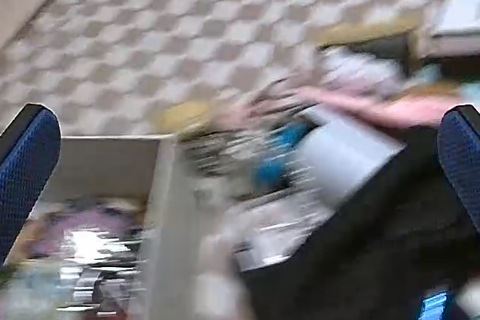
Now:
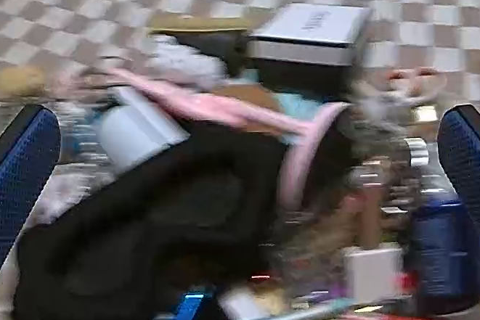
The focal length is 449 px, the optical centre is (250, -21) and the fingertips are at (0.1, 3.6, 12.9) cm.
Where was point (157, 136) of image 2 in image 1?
[372, 150]
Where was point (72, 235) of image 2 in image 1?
[316, 267]
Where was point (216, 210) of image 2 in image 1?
[447, 210]
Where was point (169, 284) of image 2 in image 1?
[413, 293]
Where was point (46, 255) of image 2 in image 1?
[290, 293]
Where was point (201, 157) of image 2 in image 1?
[427, 162]
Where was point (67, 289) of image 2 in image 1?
out of view
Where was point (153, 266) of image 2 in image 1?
[399, 278]
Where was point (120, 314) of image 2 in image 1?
out of view
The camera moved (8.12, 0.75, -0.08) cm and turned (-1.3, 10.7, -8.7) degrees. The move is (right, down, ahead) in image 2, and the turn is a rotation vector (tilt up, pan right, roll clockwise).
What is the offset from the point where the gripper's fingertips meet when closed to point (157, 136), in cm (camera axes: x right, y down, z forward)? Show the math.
In image 1: (372, 150)
Lens distortion: too large to triangulate
Depth ≈ 32.8 cm
Right of the camera ≈ -7.3 cm
Down from the camera ≈ 12.2 cm
From the fingertips = (right, down, depth) − fingertips = (-7.3, 12.2, 32.8) − (0.1, 3.6, 12.9) = (-7.4, 8.6, 19.9) cm
Would closing now pinch that exact spot? no
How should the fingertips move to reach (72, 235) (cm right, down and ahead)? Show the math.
In image 1: (316, 267)
Lens distortion: too large to triangulate
Depth ≈ 23.3 cm
Right of the camera ≈ -11.2 cm
Down from the camera ≈ 16.1 cm
From the fingertips = (right, down, depth) − fingertips = (-11.2, 16.1, 23.3) − (0.1, 3.6, 12.9) = (-11.3, 12.5, 10.4) cm
Would closing now pinch that exact spot? no
